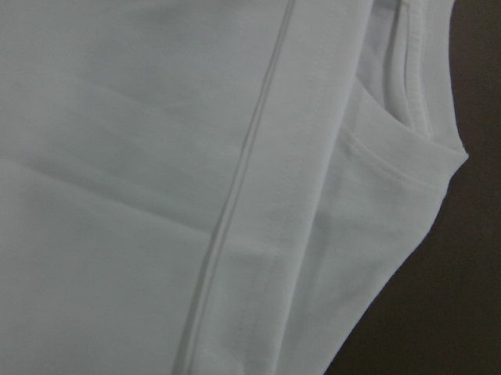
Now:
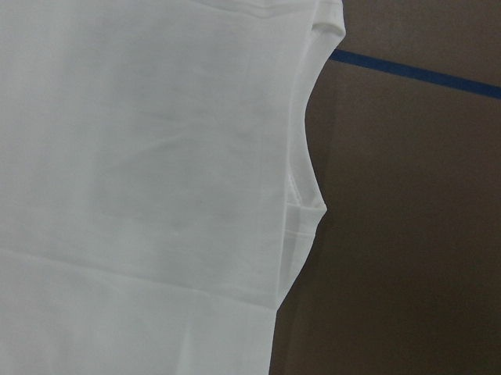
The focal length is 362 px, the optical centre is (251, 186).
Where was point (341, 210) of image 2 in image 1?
[480, 163]
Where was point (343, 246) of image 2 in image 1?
[474, 216]
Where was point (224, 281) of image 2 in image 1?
[303, 243]
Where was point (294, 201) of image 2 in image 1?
[423, 135]
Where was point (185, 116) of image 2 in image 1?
out of view
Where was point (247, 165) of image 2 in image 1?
[364, 64]
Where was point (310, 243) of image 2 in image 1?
[436, 203]
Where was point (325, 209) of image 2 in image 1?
[464, 157]
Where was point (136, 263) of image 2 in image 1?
[159, 189]
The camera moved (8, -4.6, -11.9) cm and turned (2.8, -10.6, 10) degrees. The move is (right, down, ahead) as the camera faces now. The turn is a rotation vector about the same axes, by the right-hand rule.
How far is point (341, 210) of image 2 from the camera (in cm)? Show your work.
In image 1: (480, 163)
Lens distortion: small
Corrected for the turn = (480, 163) rotated by (-2.8, 10.6, -10) degrees = (578, 127)
Disparity in x = 578 - 341 = 237 px
Pixels from centre = 578 - 251 = 327 px
Depth = (focal length * move right - pixels from centre * move ahead) / disparity = (362 * 8 - 327 * (-11.9)) / 237 = (2896 - (-3891.3)) / 237 = 6787.3 / 237 = 28.6 cm
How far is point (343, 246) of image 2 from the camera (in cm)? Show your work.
In image 1: (474, 216)
Lens distortion: small
Corrected for the turn = (474, 216) rotated by (-2.8, 10.6, -10) degrees = (584, 188)
Disparity in x = 584 - 343 = 241 px
Pixels from centre = 584 - 251 = 333 px
Depth = (focal length * move right - pixels from centre * move ahead) / disparity = (362 * 8 - 333 * (-11.9)) / 241 = (2896 - (-3962.7)) / 241 = 6858.7 / 241 = 28.5 cm
